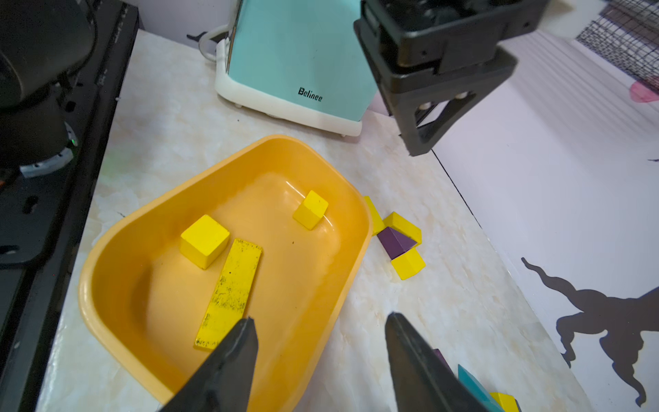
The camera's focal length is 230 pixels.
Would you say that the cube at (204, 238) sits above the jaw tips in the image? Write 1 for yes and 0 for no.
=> 1
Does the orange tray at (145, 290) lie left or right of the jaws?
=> left
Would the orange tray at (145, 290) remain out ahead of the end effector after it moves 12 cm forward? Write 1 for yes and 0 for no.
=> 0
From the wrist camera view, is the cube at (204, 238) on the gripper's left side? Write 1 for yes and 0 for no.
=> 1
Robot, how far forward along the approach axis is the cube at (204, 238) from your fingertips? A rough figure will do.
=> ~4 in
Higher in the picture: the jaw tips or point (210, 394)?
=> the jaw tips
